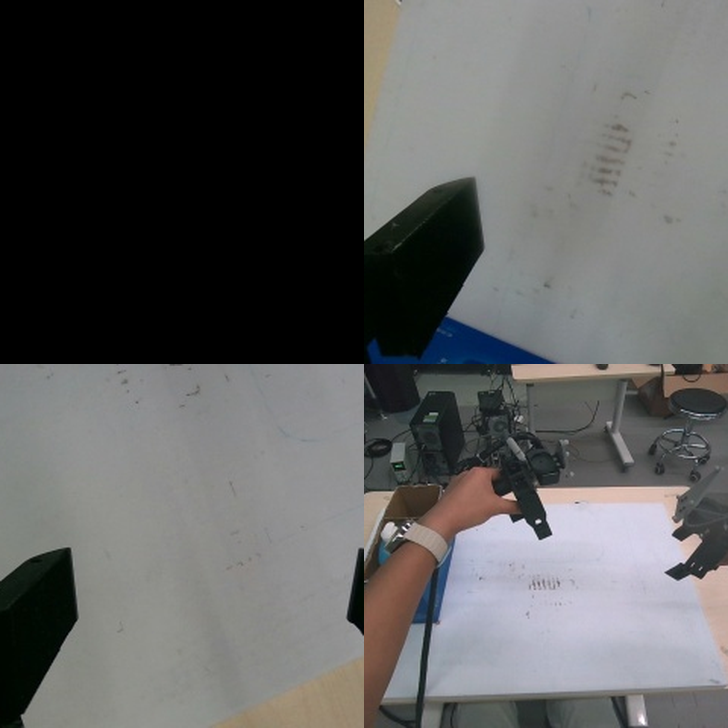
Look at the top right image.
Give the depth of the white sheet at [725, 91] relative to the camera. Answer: Roughly 29.5 cm.
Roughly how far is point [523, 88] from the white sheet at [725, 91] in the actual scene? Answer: Roughly 20.0 cm.
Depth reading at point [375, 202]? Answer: Roughly 39.8 cm.
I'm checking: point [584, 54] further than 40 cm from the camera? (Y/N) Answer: N.
